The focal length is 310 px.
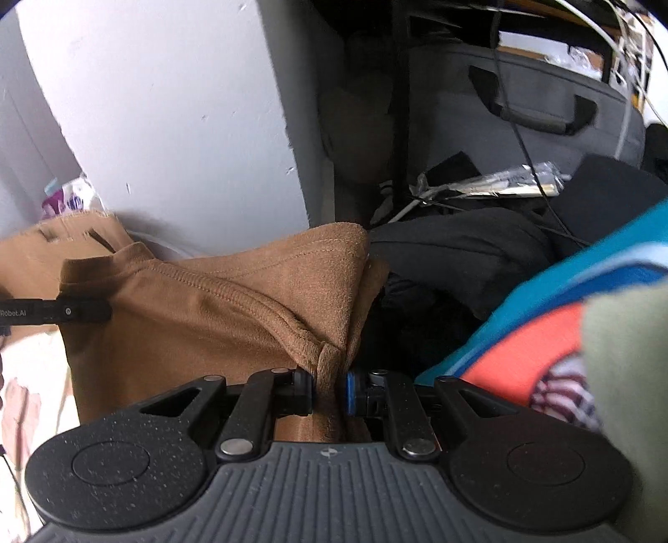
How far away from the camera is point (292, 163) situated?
221mm

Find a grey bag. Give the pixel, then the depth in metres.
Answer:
[522,105], 0.274 metres

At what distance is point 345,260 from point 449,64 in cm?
32.2

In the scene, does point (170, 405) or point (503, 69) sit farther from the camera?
point (503, 69)

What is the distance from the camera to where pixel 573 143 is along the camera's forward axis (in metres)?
0.29

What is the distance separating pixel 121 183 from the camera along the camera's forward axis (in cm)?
22.7

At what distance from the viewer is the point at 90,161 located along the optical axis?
0.20 m

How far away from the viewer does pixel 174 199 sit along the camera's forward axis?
9.61 inches

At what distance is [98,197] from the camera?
24.5cm

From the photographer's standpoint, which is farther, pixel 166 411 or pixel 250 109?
pixel 250 109

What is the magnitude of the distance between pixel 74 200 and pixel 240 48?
0.990 feet

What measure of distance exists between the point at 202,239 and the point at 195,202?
0.04 meters

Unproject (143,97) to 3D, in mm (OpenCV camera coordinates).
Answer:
(-138, -134, 168)

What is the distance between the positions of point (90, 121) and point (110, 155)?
3.9 cm

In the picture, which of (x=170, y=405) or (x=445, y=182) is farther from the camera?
(x=445, y=182)

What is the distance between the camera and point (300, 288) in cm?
13.0

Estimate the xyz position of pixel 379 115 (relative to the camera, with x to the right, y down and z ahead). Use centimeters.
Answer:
(7.3, -24.2, 41.2)

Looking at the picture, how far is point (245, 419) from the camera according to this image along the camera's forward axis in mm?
63
